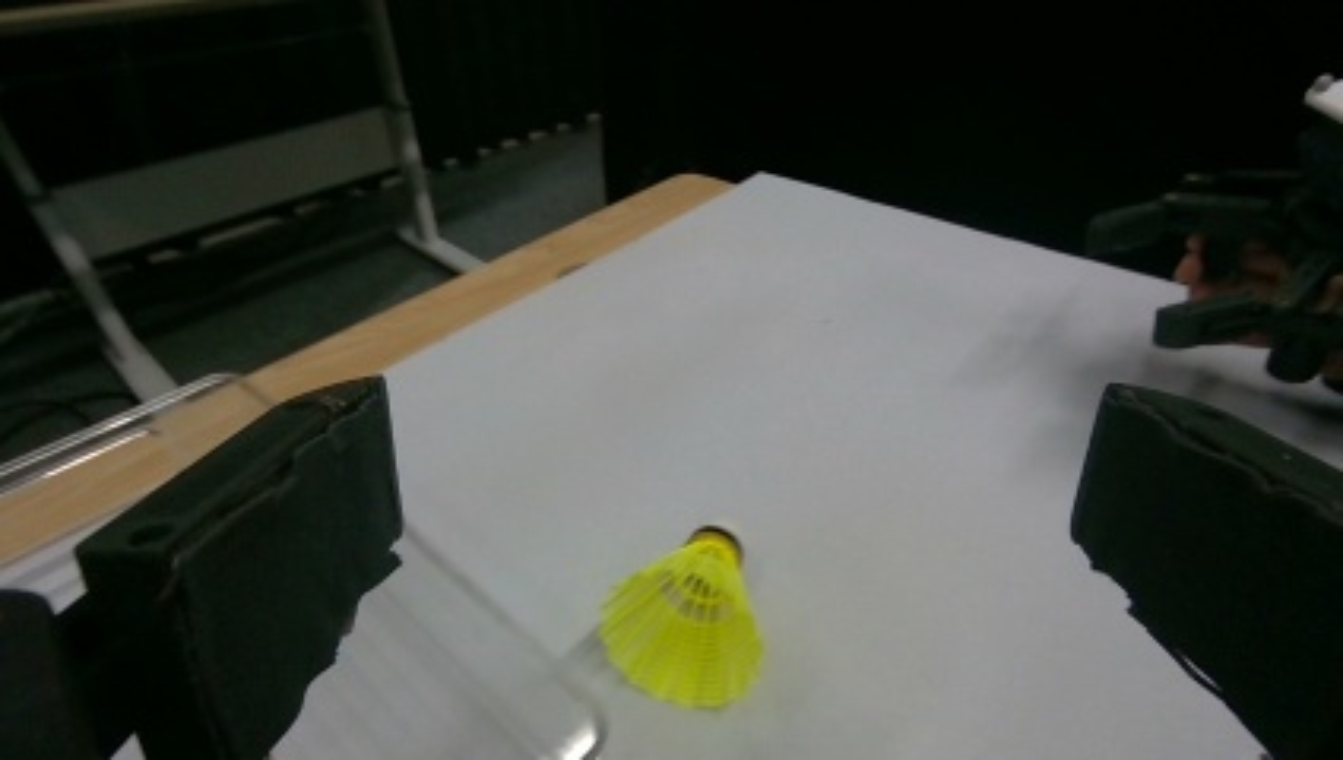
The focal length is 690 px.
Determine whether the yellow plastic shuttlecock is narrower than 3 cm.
no

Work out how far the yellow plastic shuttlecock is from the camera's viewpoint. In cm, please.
29.0

